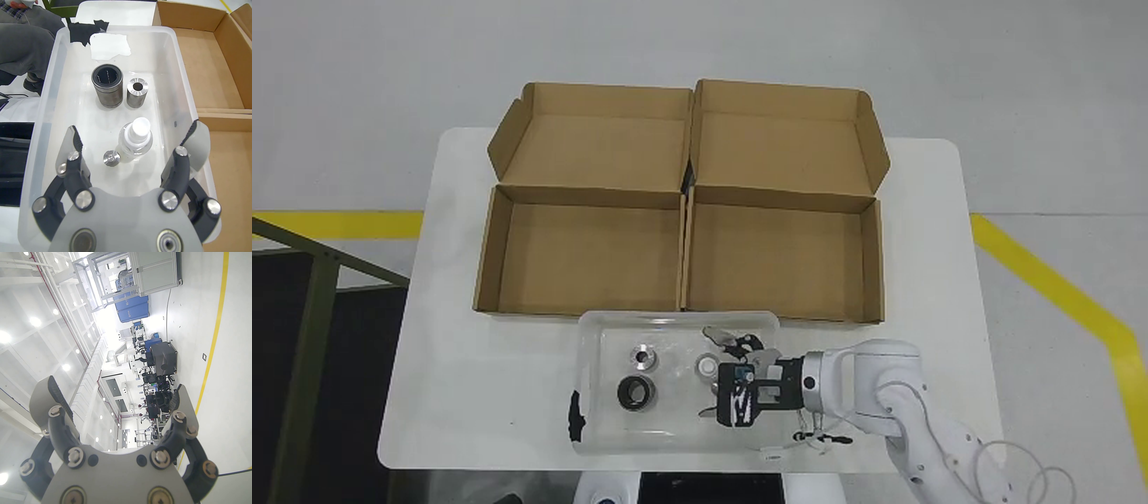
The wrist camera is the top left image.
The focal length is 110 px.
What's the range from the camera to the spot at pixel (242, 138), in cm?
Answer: 22.5 cm
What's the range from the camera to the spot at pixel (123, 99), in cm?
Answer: 25.1 cm
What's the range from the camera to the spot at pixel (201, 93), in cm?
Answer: 25.6 cm
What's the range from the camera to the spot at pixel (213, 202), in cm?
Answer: 6.7 cm
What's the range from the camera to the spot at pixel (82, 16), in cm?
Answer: 33.6 cm
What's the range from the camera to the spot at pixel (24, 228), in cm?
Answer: 10.3 cm
